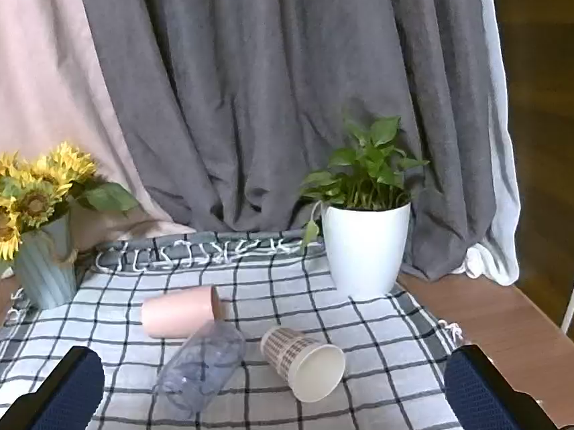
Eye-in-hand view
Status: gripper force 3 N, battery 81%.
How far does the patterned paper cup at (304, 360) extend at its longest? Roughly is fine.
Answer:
10 cm
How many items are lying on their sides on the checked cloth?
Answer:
There are three items lying on their sides.
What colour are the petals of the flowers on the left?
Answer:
Bright yellow
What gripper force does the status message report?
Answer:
3 N
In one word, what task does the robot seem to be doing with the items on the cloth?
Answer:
Grasping
